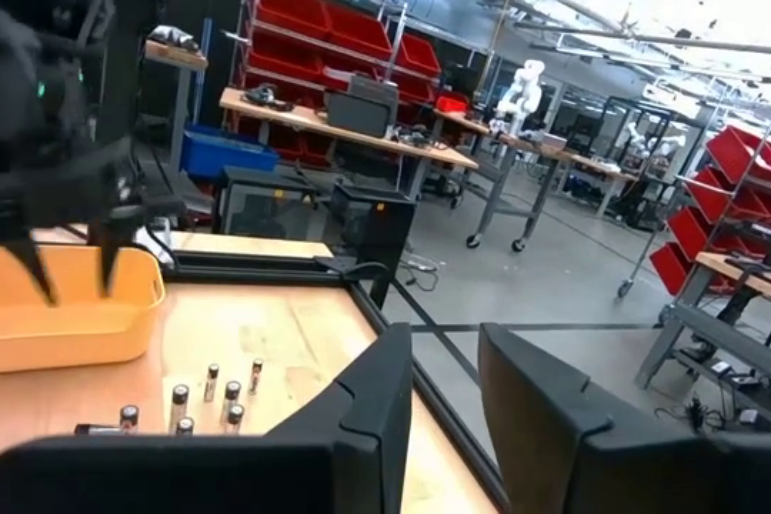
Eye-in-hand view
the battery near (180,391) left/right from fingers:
Left: 0.22 m.
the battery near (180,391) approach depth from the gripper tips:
0.26 m.
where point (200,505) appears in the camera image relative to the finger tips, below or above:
Below.
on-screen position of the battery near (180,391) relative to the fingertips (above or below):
Below.
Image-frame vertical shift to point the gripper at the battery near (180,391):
Down.
